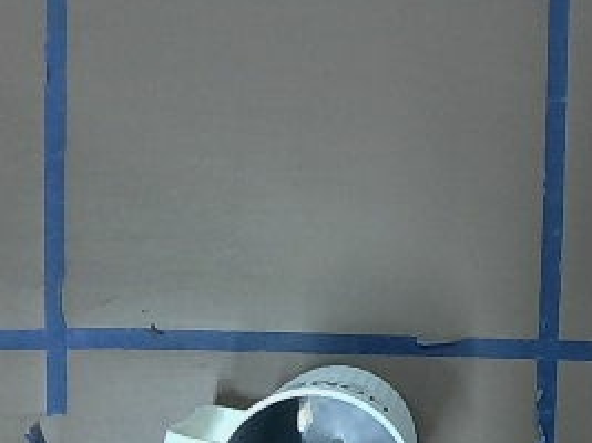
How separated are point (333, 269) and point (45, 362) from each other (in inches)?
5.80

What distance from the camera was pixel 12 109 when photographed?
518 mm

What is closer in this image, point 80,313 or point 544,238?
point 544,238

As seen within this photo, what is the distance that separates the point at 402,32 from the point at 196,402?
204mm

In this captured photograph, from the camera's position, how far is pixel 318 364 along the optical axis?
50.2 centimetres

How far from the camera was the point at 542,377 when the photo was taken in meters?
0.48

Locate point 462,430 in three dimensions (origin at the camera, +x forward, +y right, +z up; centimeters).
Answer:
(49.2, 8.0, -10.2)

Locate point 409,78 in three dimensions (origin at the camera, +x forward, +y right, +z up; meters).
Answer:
(0.491, 0.054, 0.068)

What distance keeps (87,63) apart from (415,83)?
0.15m

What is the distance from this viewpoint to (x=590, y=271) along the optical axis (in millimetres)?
481

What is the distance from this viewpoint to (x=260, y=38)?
0.50m

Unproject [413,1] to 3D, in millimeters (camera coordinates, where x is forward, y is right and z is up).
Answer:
(490, 56, 104)

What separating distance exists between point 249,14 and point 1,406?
0.23m

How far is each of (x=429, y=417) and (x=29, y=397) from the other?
0.638 feet

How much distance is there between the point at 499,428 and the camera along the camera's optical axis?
0.49 meters

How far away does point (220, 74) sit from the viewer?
1.652 feet

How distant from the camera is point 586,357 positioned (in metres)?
0.48

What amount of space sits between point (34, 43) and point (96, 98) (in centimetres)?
3.8

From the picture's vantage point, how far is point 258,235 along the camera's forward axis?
503mm
